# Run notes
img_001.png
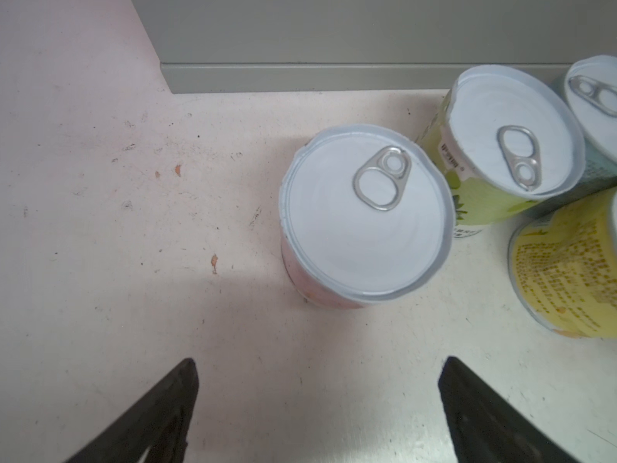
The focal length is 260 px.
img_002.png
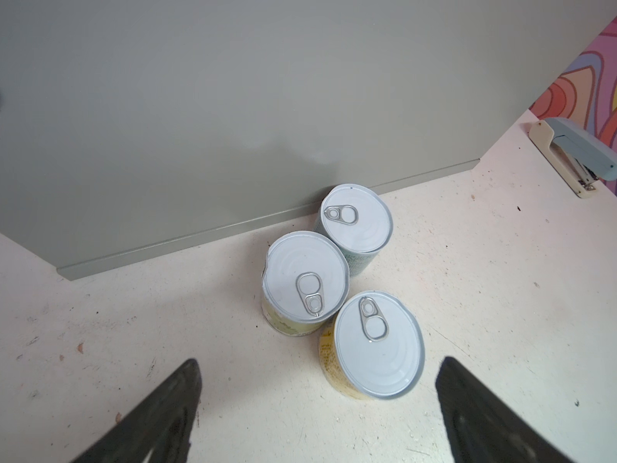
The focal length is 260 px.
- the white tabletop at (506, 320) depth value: 0.305 m.
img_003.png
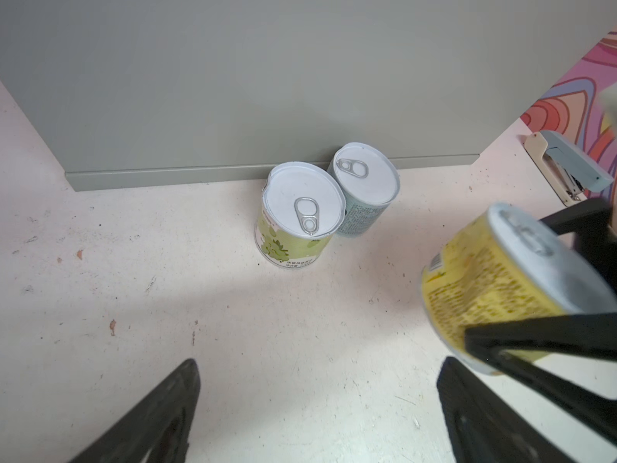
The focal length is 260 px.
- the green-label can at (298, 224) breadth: 0.068 m.
